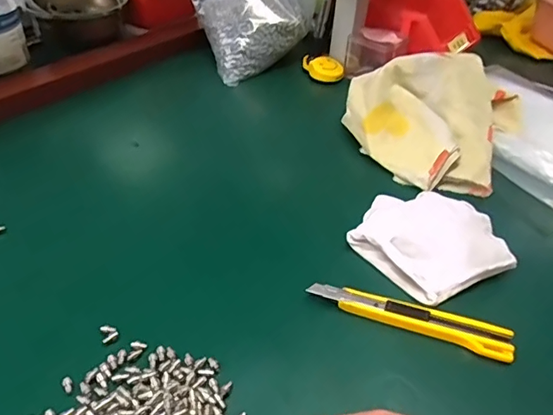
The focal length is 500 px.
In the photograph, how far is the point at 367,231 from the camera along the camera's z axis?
386mm

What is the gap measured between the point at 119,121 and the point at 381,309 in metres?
0.562

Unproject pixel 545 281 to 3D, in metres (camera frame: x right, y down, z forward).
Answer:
(0.235, 0.065, 0.437)

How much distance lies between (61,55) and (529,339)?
619 mm

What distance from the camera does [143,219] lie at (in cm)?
75.0

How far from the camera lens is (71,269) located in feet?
2.340

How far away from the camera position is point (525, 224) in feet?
1.438

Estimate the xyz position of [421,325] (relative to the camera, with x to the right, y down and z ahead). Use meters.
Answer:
(0.096, 0.078, 0.329)

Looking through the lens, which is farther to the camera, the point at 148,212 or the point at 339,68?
the point at 148,212

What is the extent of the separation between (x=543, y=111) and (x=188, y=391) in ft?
1.597

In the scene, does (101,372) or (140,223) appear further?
(140,223)

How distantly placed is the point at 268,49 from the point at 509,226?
35.3 centimetres

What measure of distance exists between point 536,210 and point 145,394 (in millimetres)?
360

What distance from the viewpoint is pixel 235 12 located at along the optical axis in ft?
2.036

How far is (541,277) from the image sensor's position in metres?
0.437

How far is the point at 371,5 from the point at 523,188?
0.324 meters

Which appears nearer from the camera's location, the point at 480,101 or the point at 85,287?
the point at 480,101

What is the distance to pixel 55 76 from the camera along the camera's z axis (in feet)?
2.058

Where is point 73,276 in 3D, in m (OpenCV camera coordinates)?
(-0.288, 0.097, 0.708)

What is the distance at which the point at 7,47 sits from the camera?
0.543m

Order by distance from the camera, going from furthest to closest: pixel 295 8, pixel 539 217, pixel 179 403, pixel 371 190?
pixel 295 8 > pixel 371 190 > pixel 539 217 > pixel 179 403

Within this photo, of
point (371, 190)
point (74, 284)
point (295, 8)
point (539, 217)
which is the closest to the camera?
point (539, 217)

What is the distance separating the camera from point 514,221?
17.50 inches
